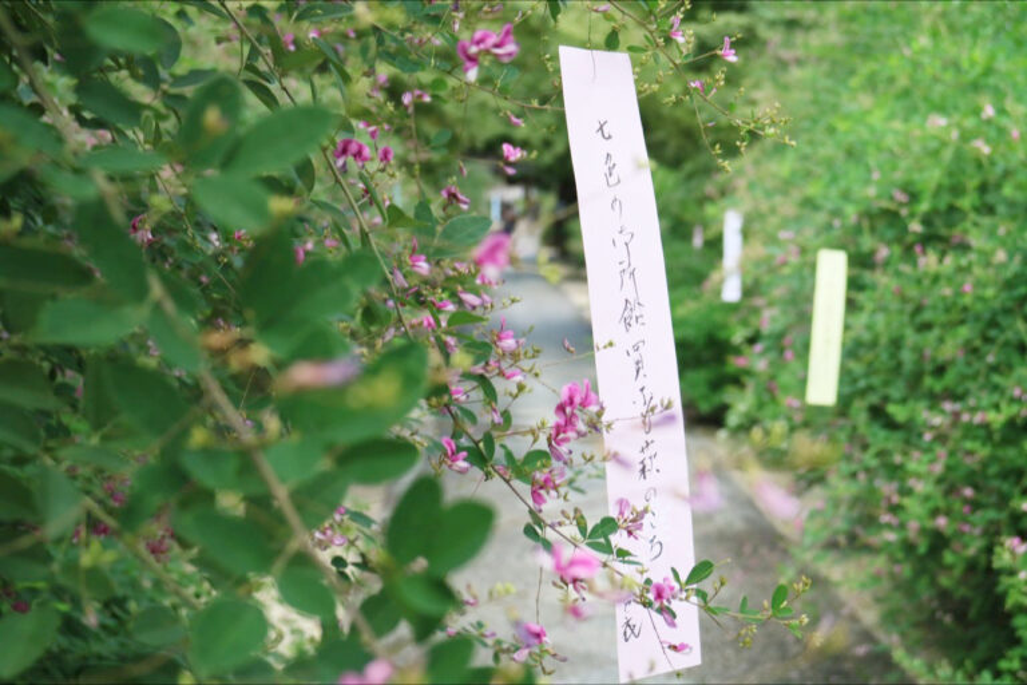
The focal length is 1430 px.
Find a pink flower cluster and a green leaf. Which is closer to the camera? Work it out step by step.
Pink flower cluster: pixel (571, 416), depth: about 55.7 cm
Green leaf: pixel (363, 399), depth: about 34.2 cm
Compare the depths: 34.2 < 55.7
Closer: green leaf
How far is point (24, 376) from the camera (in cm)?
41.1
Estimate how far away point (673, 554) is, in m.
0.624
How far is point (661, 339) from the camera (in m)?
0.638
